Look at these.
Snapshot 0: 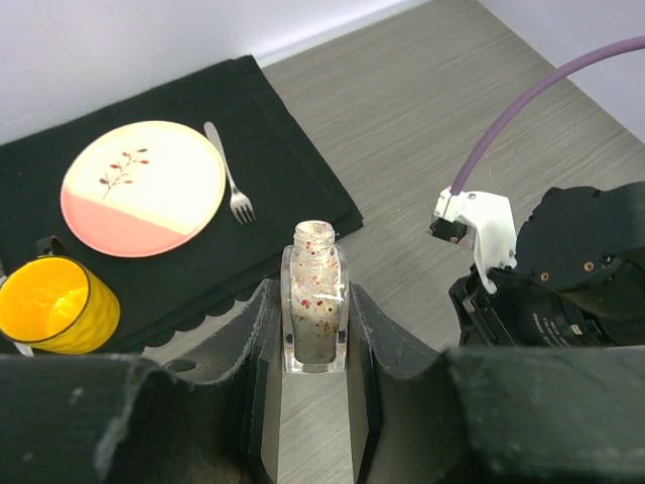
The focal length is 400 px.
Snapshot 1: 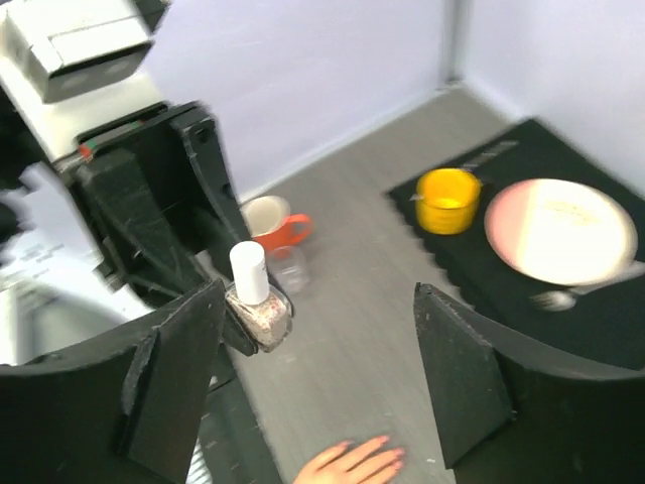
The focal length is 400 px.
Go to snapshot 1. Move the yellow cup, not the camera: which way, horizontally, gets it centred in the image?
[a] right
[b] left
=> b
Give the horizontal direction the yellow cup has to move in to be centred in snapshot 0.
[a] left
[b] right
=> b
